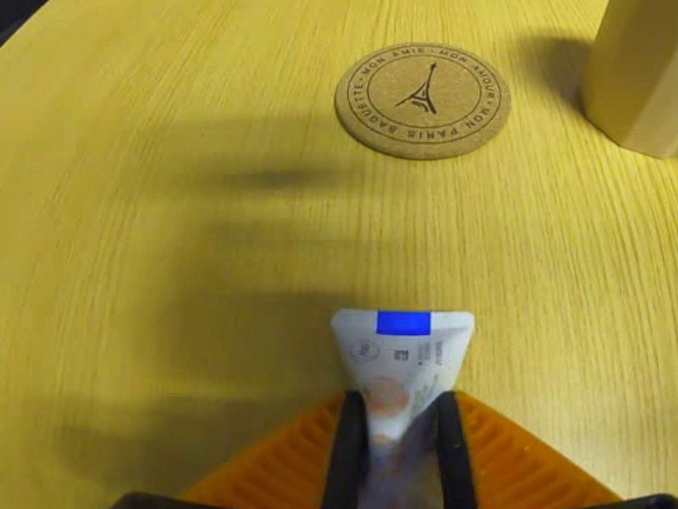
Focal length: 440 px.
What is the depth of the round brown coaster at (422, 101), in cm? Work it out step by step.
True size ≈ 9.0 cm
Edge pixels: (335, 102), (509, 102)
Apparent size = 509 - 335 = 174 px
Depth = focal length × true size / apparent size = 440 × 9.0 / 174 = 22.8 cm
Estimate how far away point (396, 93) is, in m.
0.220
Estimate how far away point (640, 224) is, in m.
0.180
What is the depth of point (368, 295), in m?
0.166
